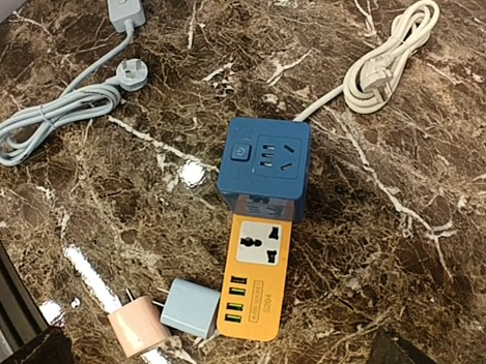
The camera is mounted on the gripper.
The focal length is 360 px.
1. Suppose a caption reads 'the blue cube socket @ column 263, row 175 appears on the right side of the pink charger'. Is the caption in error?
no
2. If I tell you to grab whichever is farther right in the image, which do you take, the pink charger or the blue cube socket?
the blue cube socket
3. Printing this photo line by line beginning at the top, would the pink charger start printing later than the blue cube socket?
yes
